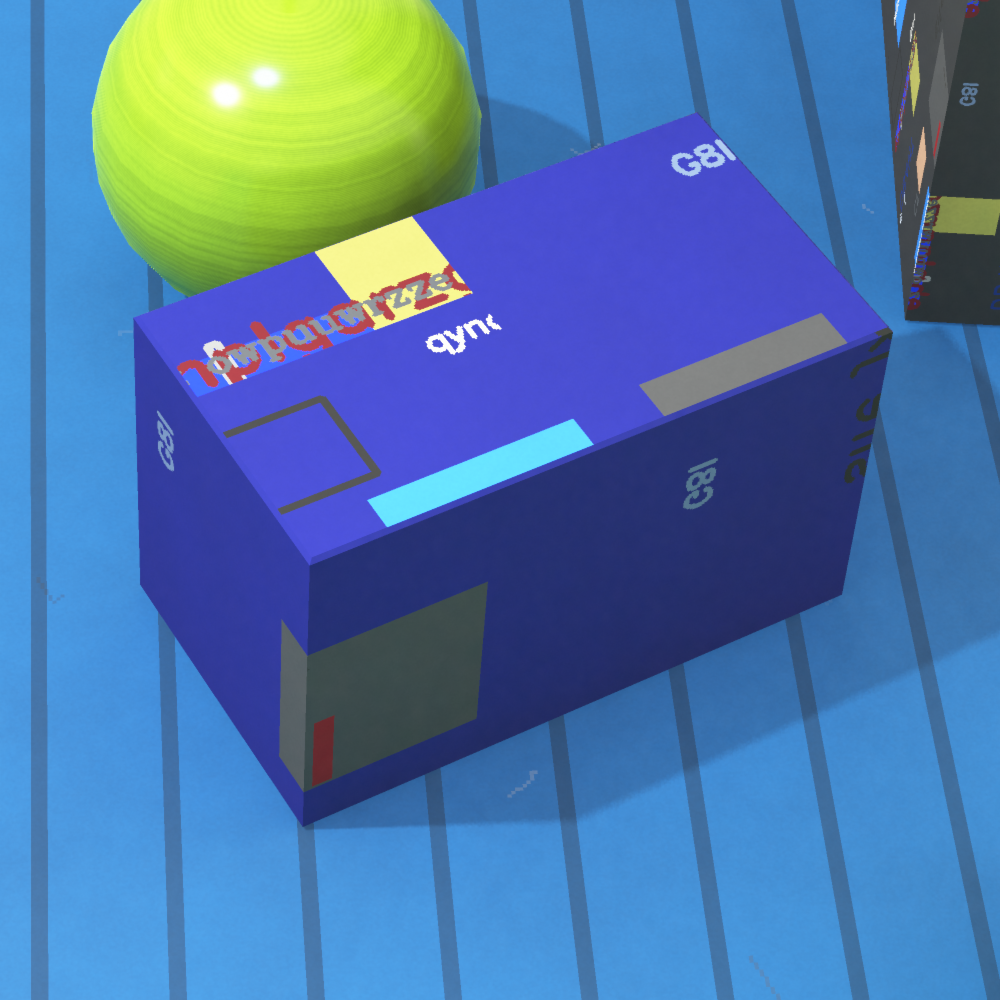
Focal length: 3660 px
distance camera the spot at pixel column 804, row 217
~0.762 m
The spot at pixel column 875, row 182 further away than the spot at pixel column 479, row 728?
Yes
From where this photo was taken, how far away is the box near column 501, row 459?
~0.613 m
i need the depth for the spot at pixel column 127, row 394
~0.718 m
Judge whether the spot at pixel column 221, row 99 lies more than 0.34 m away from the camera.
Yes
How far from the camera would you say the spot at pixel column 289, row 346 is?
~0.628 m
